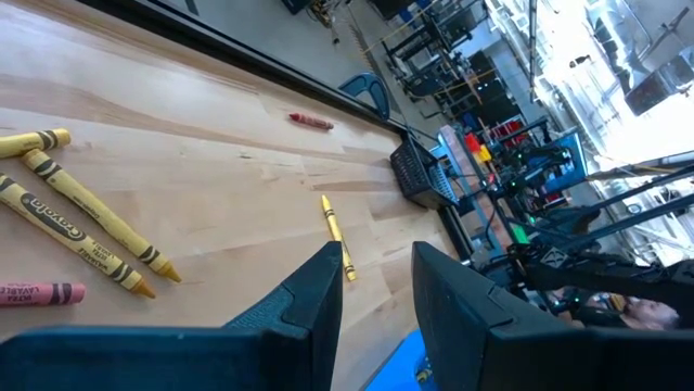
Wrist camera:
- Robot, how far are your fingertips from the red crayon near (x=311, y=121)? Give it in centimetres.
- 35.1 cm.
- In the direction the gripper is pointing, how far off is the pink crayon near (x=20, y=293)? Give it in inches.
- 0.7 in.
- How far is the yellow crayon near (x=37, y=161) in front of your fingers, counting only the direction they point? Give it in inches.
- 2.5 in.
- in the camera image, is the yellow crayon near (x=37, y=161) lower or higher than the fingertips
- Higher.
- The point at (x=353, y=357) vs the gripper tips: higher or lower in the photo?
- Lower.
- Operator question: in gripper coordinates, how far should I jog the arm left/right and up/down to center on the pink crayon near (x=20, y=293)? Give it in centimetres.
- Left: 14.0 cm and down: 2.6 cm.
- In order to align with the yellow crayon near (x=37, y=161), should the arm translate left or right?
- Left.
